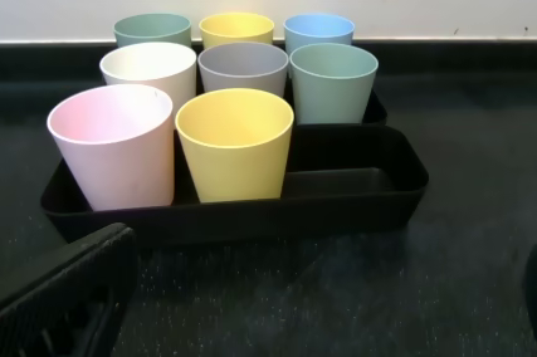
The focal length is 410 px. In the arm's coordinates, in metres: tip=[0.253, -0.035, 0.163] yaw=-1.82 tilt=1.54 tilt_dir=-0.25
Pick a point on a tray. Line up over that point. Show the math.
Tray: pixel (355, 176)
Where the gripper would land: below the image
Gap right in the image: about 0.030 m
Gap up in the image: about 0.222 m
Image right, in the arm's axes = (cos(yaw), sin(yaw)) = (cos(-1.82), sin(-1.82)) = (-0.247, -0.969)
Image up, in the arm's axes = (-sin(yaw), cos(yaw)) = (0.969, -0.247)
Move = gap right * image right + gap up * image up = 0.030 * (-0.247, -0.969) + 0.222 * (0.969, -0.247) = (0.208, -0.084) m
New position = tip + move = (0.253, -0.035) + (0.208, -0.084) = (0.461, -0.119) m
Length of the move = sqrt(0.208^2 + (-0.084)^2) = 0.224 m
Lined up to begin with (within 0.02 m)? 0.224 >= 0.02, so no
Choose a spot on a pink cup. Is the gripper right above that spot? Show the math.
Pink cup: pixel (115, 143)
Where the gripper would land: below the image
Gap right in the image: about -0.120 m
Gap up in the image: about 0.128 m
Image right, in the arm's axes = (cos(yaw), sin(yaw)) = (cos(-1.82), sin(-1.82)) = (-0.247, -0.969)
Image up, in the arm's axes = (-sin(yaw), cos(yaw)) = (0.969, -0.247)
Move = gap right * image right + gap up * image up = -0.120 * (-0.247, -0.969) + 0.128 * (0.969, -0.247) = (0.154, 0.085) m
New position = tip + move = (0.253, -0.035) + (0.154, 0.085) = (0.407, 0.050) m
Length of the move = sqrt(0.154^2 + 0.085^2) = 0.176 m
Lined up (within 0.02 m)? 0.176 >= 0.02, so no
